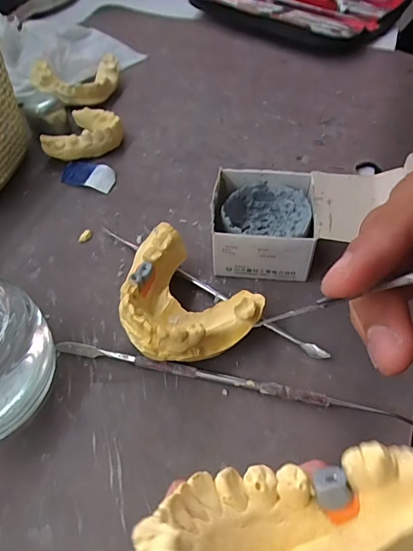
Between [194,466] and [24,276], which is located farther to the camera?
[24,276]

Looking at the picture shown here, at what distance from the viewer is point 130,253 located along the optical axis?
25.7 cm

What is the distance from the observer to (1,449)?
186 millimetres

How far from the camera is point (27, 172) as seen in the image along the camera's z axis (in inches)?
12.09

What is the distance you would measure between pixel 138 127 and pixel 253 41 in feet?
0.560

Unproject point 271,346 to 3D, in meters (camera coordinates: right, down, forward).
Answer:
(0.033, 0.037, 0.215)

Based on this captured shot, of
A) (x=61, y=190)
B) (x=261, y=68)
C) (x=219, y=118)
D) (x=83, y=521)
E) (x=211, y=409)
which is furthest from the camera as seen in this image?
(x=261, y=68)

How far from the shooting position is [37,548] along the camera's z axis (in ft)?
0.527

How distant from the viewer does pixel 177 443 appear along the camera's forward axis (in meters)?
0.185

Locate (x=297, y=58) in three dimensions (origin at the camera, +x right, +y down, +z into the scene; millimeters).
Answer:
(86, -205, 396)

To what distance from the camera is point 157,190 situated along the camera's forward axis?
0.954 feet

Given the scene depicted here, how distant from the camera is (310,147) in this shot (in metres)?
0.314

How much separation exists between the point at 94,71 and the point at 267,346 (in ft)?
0.982

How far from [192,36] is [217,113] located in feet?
0.446

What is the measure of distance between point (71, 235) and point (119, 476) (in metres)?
0.150

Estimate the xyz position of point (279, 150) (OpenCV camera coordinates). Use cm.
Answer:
(5.4, -9.4, 31.3)

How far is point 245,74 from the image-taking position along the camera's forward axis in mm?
382

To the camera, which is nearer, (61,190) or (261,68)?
(61,190)

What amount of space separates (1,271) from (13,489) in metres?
0.123

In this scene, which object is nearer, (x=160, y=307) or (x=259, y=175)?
(x=160, y=307)

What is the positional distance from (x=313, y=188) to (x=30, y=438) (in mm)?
191

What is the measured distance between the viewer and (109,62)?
0.362 meters

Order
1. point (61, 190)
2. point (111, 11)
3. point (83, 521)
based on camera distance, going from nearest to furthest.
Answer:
1. point (83, 521)
2. point (61, 190)
3. point (111, 11)
